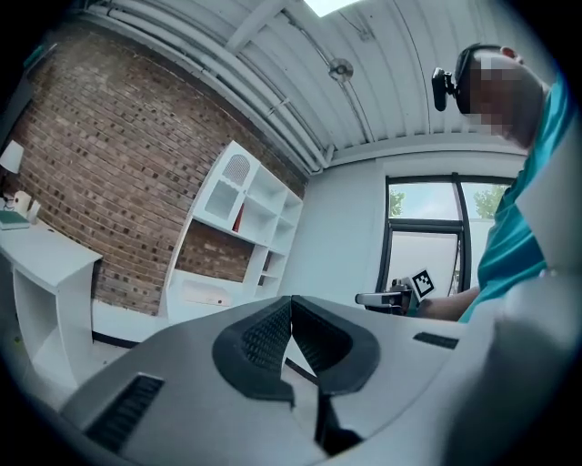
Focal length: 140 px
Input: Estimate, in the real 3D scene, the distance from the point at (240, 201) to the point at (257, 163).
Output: 14.9 inches
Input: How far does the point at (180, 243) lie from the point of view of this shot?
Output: 28.6 inches
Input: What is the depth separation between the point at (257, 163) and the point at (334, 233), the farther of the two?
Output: 19.2 inches
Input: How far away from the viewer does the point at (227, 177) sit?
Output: 36.2 inches
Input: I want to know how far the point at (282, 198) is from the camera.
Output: 54.4 inches
